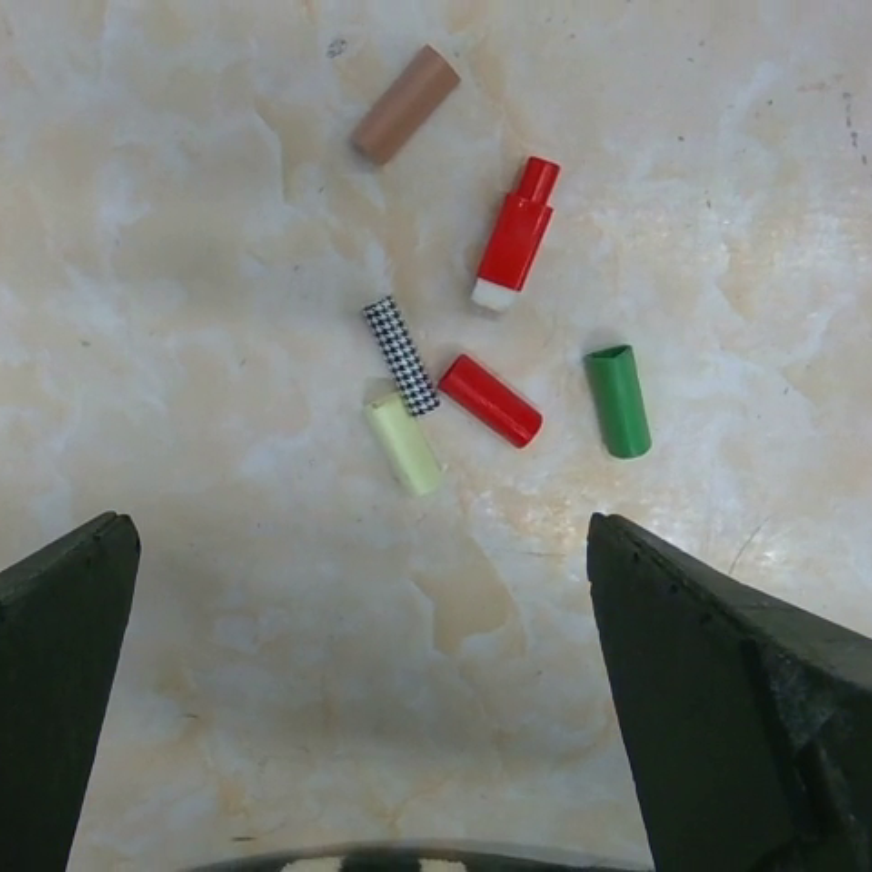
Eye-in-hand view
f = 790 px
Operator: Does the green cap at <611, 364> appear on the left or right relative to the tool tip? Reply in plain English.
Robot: To bring the tool in line with the green cap at <611, 364>, nudge it right.
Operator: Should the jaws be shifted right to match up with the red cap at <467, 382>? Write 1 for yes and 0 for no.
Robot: 1
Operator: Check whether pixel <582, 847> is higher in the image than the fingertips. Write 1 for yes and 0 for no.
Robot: 0.
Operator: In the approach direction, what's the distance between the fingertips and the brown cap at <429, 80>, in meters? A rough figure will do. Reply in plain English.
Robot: The along-axis distance from the fingertips to the brown cap at <429, 80> works out to 0.12 meters.
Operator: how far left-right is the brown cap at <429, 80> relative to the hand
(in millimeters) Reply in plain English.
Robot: The off-center distance of the brown cap at <429, 80> from the gripper centerline is 18 millimeters right.
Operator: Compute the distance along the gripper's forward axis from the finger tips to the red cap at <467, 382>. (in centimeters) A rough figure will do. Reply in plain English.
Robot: Looking down the gripper's axis, the fingertips are behind the red cap at <467, 382> by 8 centimeters.
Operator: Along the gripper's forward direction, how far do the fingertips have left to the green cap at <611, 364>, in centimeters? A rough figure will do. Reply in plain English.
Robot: Depth-wise, along the approach, the green cap at <611, 364> lies in front of the fingers by 7 centimeters.
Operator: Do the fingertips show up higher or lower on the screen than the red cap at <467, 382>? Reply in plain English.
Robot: In the 2D image, the fingertips appear lower than the red cap at <467, 382>.
